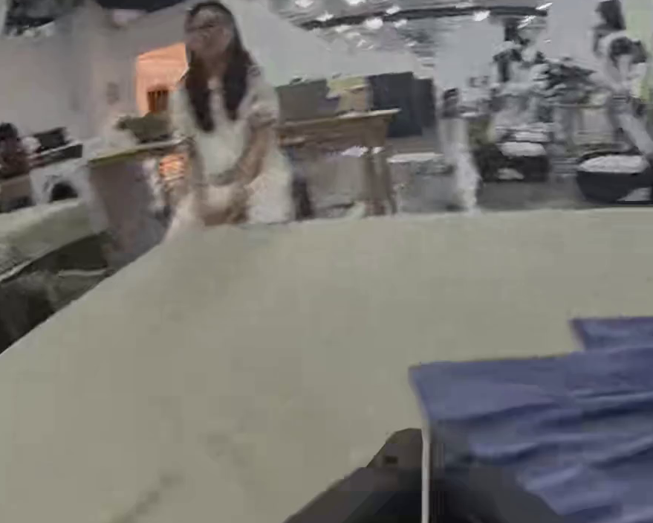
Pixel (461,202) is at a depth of 120 inches.
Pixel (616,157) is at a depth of 99 inches.
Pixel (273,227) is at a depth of 47 inches.
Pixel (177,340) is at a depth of 25 inches.
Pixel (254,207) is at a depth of 55 inches.
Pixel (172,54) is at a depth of 257 inches.
